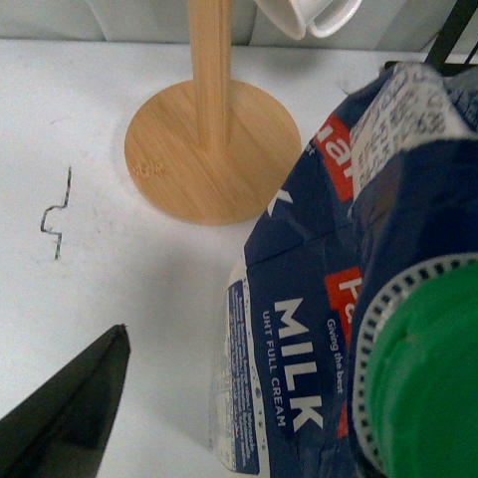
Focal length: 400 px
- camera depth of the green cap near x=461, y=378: 3.8 cm
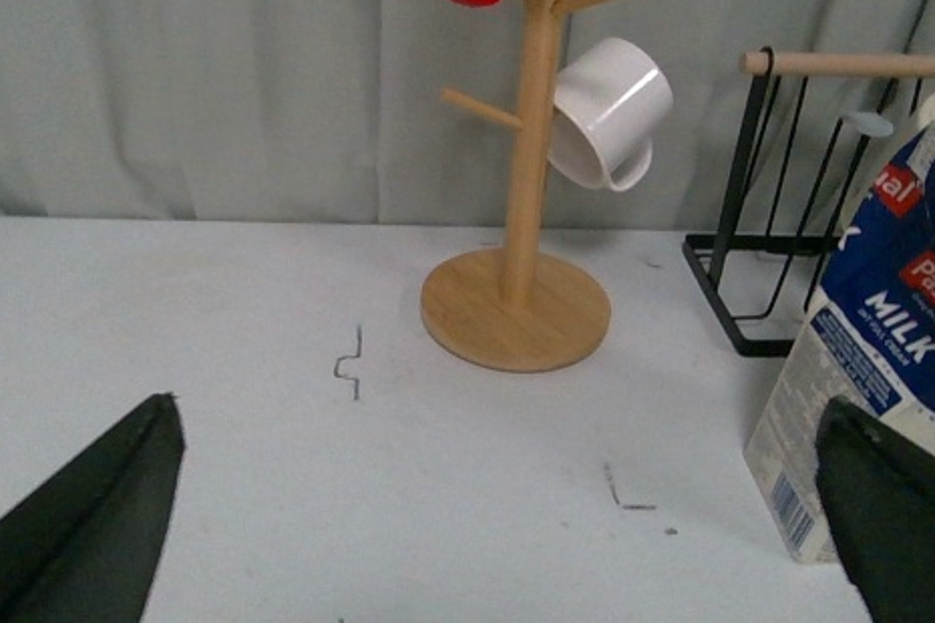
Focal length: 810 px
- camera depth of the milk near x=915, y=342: 33.4 cm
